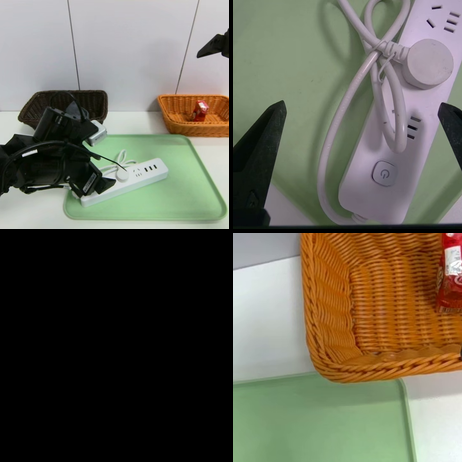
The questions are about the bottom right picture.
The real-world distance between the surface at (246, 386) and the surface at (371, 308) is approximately 18 cm.
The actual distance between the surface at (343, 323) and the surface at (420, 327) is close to 8 cm.
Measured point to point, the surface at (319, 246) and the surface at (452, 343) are 18 cm apart.
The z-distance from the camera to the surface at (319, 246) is 40 cm.
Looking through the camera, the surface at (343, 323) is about 42 cm away.
